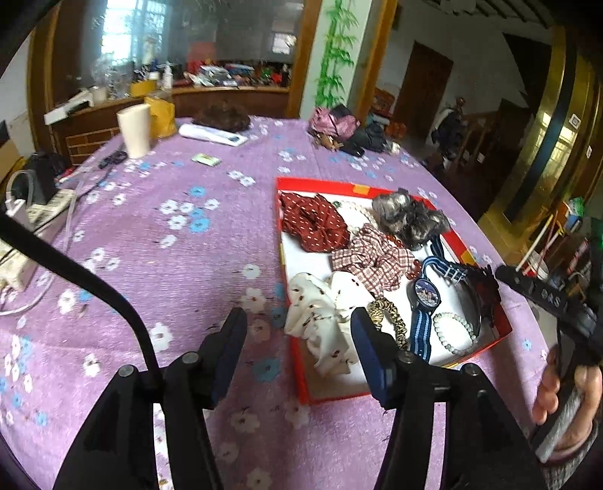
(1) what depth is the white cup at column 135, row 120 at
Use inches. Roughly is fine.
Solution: Roughly 12in.
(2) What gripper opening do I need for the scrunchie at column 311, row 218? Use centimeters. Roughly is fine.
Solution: Maybe 7cm.
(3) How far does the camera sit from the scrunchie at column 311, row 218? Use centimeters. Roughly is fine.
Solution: Maybe 24cm.
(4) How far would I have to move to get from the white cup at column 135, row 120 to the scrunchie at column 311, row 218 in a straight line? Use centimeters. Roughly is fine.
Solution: The distance is about 39cm.
